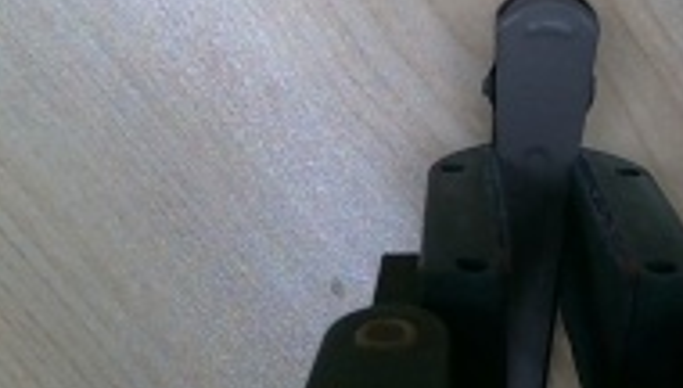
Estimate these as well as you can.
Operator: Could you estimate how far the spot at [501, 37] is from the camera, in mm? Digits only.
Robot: 89
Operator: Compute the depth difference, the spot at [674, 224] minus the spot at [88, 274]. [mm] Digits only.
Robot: -48
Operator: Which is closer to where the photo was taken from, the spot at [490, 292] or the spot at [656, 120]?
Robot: spot at [490, 292]
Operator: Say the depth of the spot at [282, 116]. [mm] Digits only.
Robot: 113
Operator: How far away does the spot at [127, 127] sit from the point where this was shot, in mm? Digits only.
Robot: 118
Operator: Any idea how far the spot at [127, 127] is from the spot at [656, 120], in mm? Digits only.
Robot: 75
